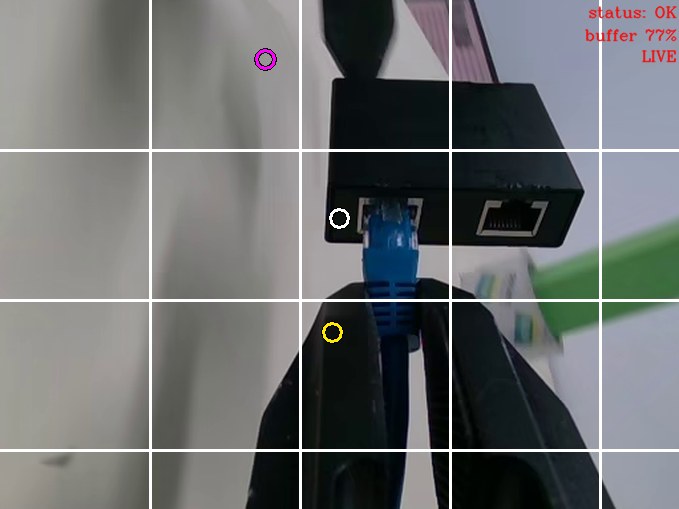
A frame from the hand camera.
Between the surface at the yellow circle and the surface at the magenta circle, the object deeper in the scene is the surface at the magenta circle.
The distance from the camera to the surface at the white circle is 11.8 cm.
